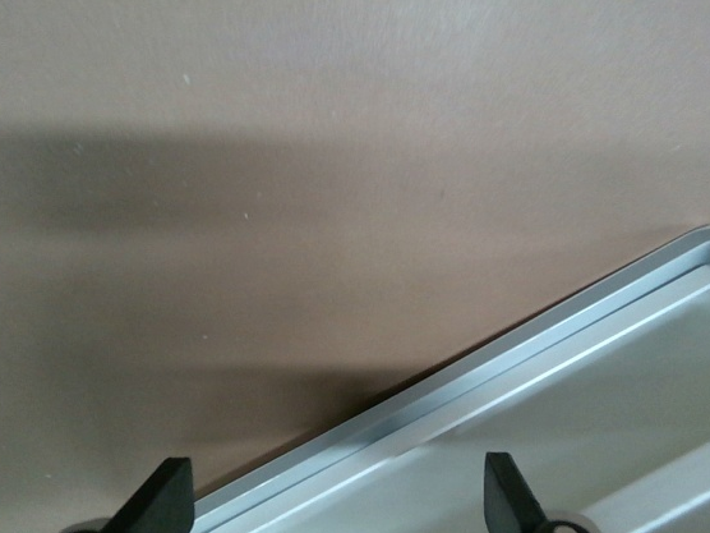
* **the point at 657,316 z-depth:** 17.9 cm.
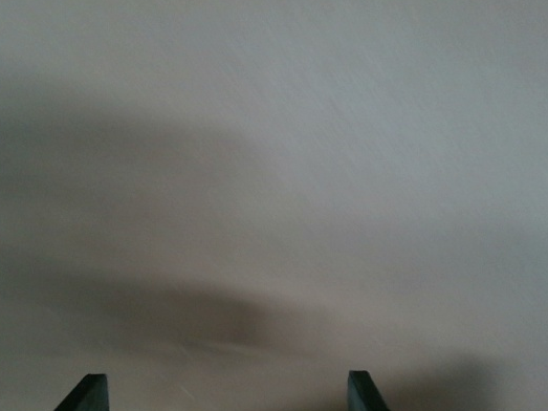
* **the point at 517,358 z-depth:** 22.7 cm.
